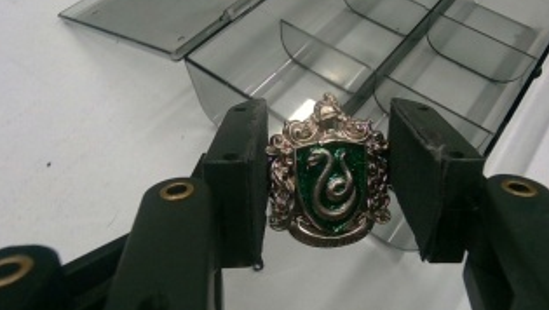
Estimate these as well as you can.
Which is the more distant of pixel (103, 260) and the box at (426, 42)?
The box at (426, 42).

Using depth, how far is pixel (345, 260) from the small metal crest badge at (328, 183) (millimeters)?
It's about 80 mm.

